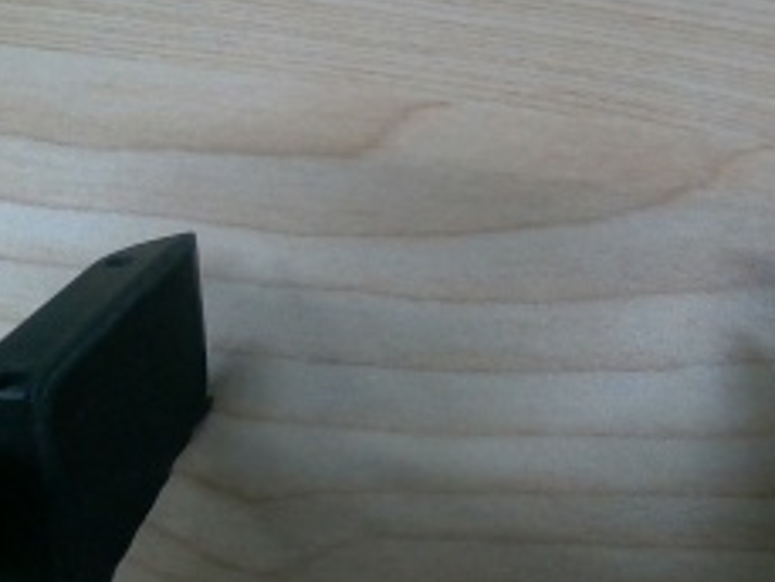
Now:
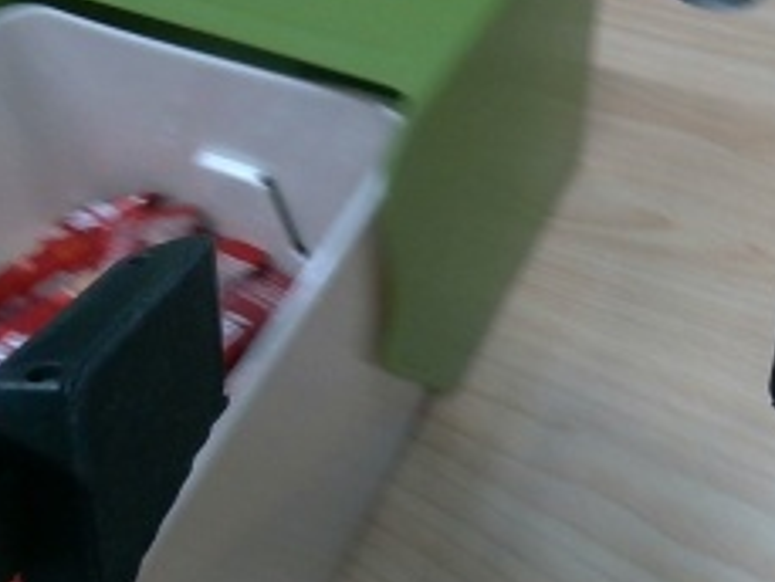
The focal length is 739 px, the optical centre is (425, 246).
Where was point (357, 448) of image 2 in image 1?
out of view
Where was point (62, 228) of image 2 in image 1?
out of view
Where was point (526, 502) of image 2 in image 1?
out of view
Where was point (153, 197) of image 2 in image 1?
out of view
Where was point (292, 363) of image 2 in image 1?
out of view
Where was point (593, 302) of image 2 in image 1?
out of view
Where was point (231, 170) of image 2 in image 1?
out of view
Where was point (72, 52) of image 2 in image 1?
out of view
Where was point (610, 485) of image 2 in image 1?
out of view
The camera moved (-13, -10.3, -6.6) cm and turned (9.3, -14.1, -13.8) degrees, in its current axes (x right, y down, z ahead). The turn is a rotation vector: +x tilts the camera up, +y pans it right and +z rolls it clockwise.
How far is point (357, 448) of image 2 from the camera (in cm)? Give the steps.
Match in image 1: out of view, so can't triangulate
Depth by eye ≈ 19.0 cm
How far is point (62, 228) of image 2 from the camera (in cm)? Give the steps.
Match in image 1: out of view, so can't triangulate
Depth by eye ≈ 23.6 cm
